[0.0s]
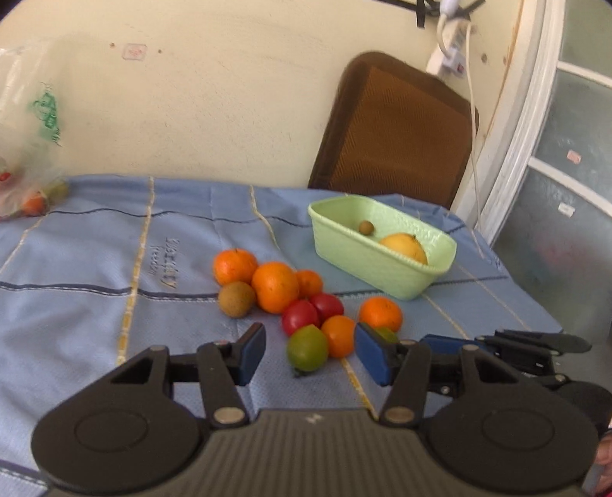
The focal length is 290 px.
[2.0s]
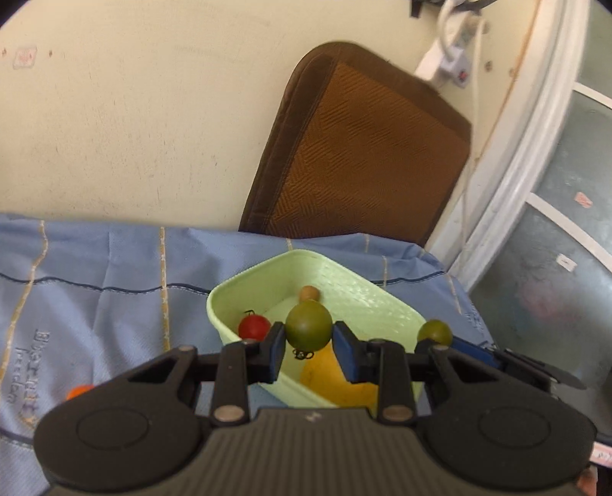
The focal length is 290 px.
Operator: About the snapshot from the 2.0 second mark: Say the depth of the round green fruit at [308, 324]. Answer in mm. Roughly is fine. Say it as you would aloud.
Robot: one hundred forty-three millimetres
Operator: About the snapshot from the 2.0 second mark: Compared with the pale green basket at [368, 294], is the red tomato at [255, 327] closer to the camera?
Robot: yes
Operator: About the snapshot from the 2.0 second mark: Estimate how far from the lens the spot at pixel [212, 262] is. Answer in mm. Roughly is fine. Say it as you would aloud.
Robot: three hundred eighteen millimetres
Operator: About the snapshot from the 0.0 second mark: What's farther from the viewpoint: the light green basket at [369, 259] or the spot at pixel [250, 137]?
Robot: the spot at pixel [250, 137]
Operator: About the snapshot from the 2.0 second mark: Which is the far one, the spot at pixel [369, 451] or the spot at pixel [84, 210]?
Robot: the spot at pixel [84, 210]
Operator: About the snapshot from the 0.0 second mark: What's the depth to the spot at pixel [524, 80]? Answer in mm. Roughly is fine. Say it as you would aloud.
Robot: four hundred seventy-five millimetres
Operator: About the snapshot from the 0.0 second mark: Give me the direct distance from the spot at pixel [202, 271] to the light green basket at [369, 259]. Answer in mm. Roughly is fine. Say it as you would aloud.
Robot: one hundred sixty-eight millimetres
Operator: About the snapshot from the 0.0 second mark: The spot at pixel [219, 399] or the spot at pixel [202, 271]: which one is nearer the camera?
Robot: the spot at pixel [219, 399]
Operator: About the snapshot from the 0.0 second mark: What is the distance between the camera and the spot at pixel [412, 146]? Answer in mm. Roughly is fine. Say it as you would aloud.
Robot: five hundred sixteen millimetres
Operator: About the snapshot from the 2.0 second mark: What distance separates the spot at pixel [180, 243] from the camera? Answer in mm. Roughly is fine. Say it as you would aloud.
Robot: three hundred sixteen millimetres
